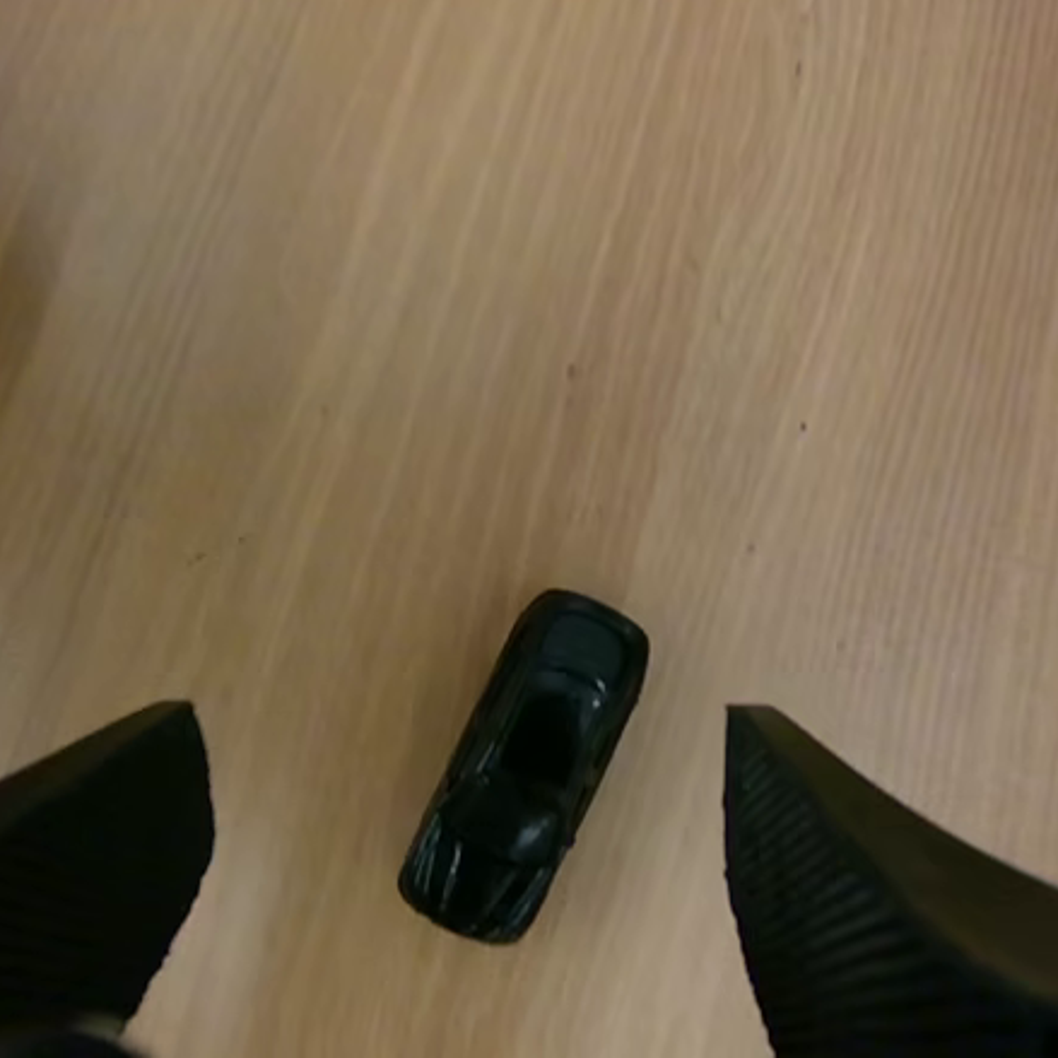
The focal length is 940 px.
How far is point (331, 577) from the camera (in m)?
0.19
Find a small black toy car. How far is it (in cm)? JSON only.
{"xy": [548, 721], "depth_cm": 17.5}
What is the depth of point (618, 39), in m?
0.22
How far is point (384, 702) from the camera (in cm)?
19.1
